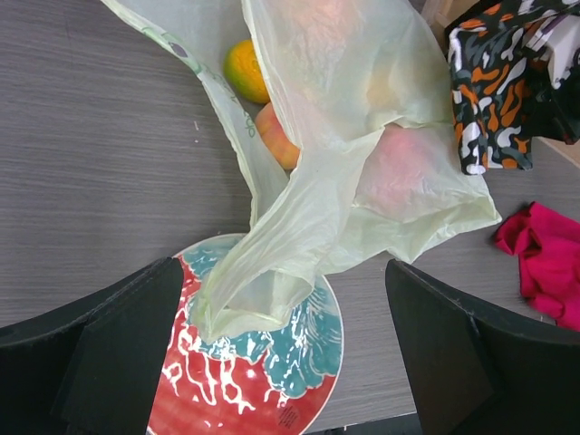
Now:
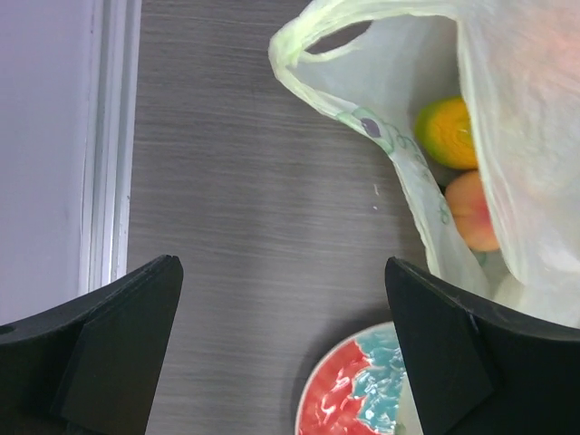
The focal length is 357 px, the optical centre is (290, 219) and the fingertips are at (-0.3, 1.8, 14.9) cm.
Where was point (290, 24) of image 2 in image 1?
out of view
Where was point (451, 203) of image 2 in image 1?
[258, 125]
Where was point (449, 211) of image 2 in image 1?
[255, 127]
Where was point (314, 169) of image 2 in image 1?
[135, 105]
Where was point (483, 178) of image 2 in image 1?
[264, 77]
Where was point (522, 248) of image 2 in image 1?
[296, 123]
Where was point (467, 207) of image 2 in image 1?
[267, 122]
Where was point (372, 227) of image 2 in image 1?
[194, 159]
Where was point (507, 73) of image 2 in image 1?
[277, 8]
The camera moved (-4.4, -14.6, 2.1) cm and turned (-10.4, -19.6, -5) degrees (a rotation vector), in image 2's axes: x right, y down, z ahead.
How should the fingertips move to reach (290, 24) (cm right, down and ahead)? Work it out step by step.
Same point in image 1: out of view, so can't triangulate
Depth by eye ≈ 21.5 cm
Right of the camera = (x - centre x) · depth / focal length = (290 - 290) · 21.5 / 357 = 0.0 cm
Down from the camera = (y - centre y) · depth / focal length = (24 - 219) · 21.5 / 357 = -11.7 cm
Offset = (right, down, depth) - fingertips = (0.0, -11.7, 21.5) - (-0.3, 1.8, 14.9) = (0.3, -13.5, 6.6) cm
Would closing now pinch that exact spot? no
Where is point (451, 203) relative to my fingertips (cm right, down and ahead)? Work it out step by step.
Same point in image 1: (258, 125)
Lens distortion: small
Corrected for the turn = (258, 125) rotated by (10.4, 19.6, 5) degrees = (397, 49)
Disparity in y = 49 - 203 = -154 px
Pixels from centre = 49 - 219 = -170 px
Depth = (focal length · move down - pixels from centre · move ahead) / disparity = (357 · (-14.6) - (-170) · 2.1) / (-154) = (-5212.2 - (-357)) / (-154) = -4855.2 / (-154) = 31.5 cm
Right of the camera = (x - centre x) · depth / focal length = (451 - 290) · 31.5 / 357 = 14.2 cm
Down from the camera = (y - centre y) · depth / focal length = (203 - 219) · 31.5 / 357 = -1.4 cm
Offset = (right, down, depth) - fingertips = (14.2, -1.4, 31.5) - (-0.3, 1.8, 14.9) = (14.5, -3.2, 16.6) cm
Would closing now pinch that exact spot? no
